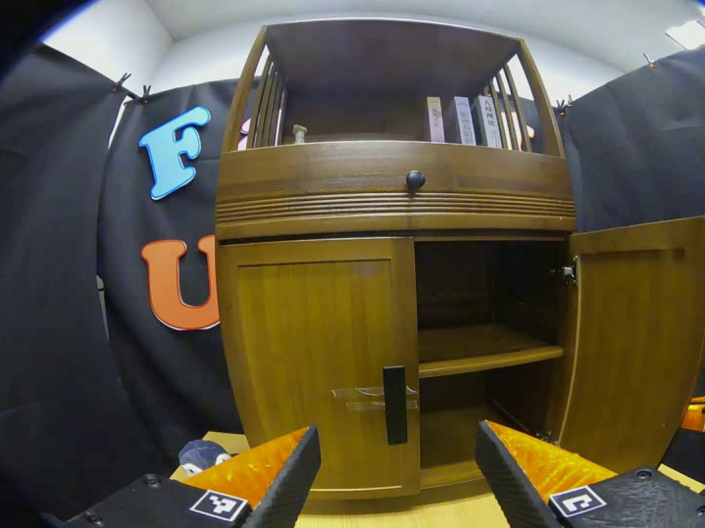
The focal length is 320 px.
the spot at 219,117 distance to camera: 83.5 cm
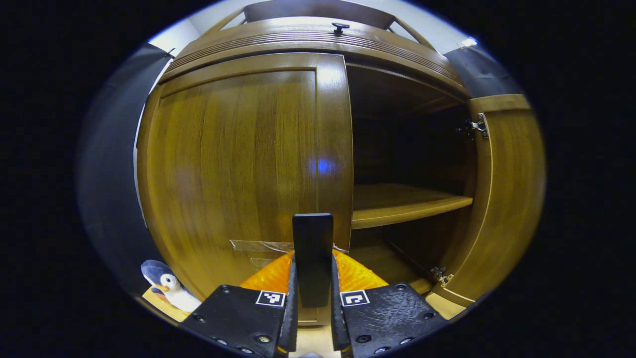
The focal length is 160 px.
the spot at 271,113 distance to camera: 12.4 cm
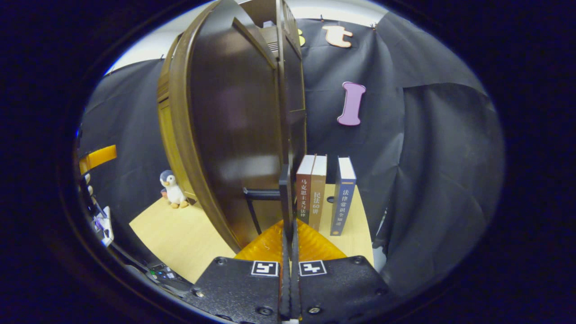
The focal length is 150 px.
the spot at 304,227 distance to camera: 12.8 cm
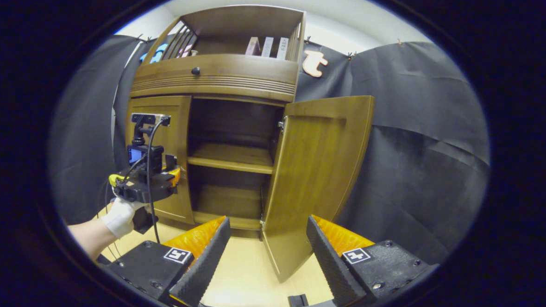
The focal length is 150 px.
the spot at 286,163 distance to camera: 36.2 cm
